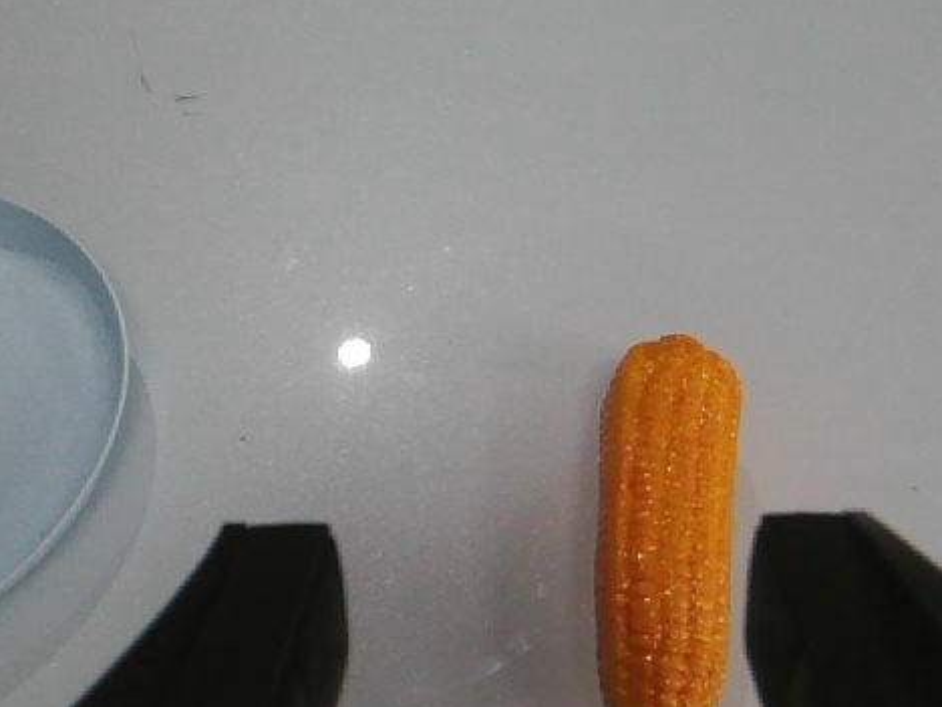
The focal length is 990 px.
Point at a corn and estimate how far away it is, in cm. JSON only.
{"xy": [671, 417], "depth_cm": 31.5}
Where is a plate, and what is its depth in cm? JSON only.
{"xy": [3, 317], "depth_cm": 37.9}
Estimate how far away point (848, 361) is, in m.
0.38
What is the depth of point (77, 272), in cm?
38.5
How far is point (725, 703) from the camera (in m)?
0.31
